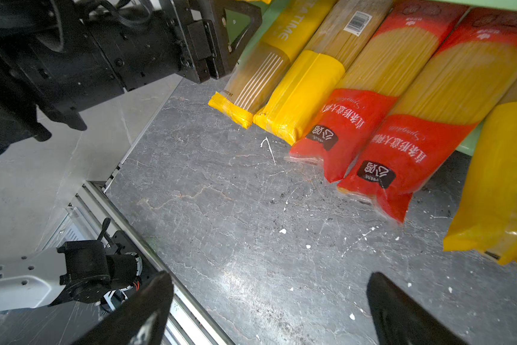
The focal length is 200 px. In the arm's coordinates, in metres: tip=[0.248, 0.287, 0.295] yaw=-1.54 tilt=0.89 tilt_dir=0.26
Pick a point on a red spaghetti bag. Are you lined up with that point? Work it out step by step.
Red spaghetti bag: pixel (338, 135)
Spot straight below the gripper: (318, 263)
Offset right in the picture ≈ 0.045 m
Offset up in the picture ≈ 0.129 m
Picture right, in the arm's axes = (cos(yaw), sin(yaw)) = (cos(-1.54), sin(-1.54)) = (0.031, -1.000)
Picture up, in the arm's axes = (-sin(yaw), cos(yaw)) = (1.000, 0.031)
Move = offset right * picture right + offset up * picture up = 0.045 * (0.031, -1.000) + 0.129 * (1.000, 0.031) = (0.130, -0.041) m
New position = tip + move = (0.248, 0.287) + (0.130, -0.041) = (0.378, 0.246) m
Distance to move = sqrt(0.130^2 + (-0.041)^2) = 0.136 m
Lined up (within 0.02 m)? 0.136 >= 0.02, so no
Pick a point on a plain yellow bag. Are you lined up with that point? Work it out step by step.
Plain yellow bag: pixel (303, 89)
Spot straight below the gripper: (318, 263)
Offset right in the picture ≈ 0.009 m (measured in the arm's xy plane; from this camera angle, the point appears left of the landing spot)
Offset up in the picture ≈ 0.208 m
Picture right, in the arm's axes = (cos(yaw), sin(yaw)) = (cos(-1.54), sin(-1.54)) = (0.031, -1.000)
Picture up, in the arm's axes = (-sin(yaw), cos(yaw)) = (1.000, 0.031)
Move = offset right * picture right + offset up * picture up = 0.009 * (0.031, -1.000) + 0.208 * (1.000, 0.031) = (0.208, -0.003) m
New position = tip + move = (0.248, 0.287) + (0.208, -0.003) = (0.456, 0.284) m
Distance to move = sqrt(0.208^2 + (-0.003)^2) = 0.208 m
Lined up (within 0.02 m)? 0.208 >= 0.02, so no
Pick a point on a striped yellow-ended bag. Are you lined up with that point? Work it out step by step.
Striped yellow-ended bag: pixel (257, 76)
Spot straight below the gripper: (318, 263)
Offset right in the picture ≈ -0.059 m
Offset up in the picture ≈ 0.246 m
Picture right, in the arm's axes = (cos(yaw), sin(yaw)) = (cos(-1.54), sin(-1.54)) = (0.031, -1.000)
Picture up, in the arm's axes = (-sin(yaw), cos(yaw)) = (1.000, 0.031)
Move = offset right * picture right + offset up * picture up = -0.059 * (0.031, -1.000) + 0.246 * (1.000, 0.031) = (0.244, 0.067) m
New position = tip + move = (0.248, 0.287) + (0.244, 0.067) = (0.492, 0.354) m
Distance to move = sqrt(0.244^2 + 0.067^2) = 0.253 m
Lined up (within 0.02 m)? 0.253 >= 0.02, so no
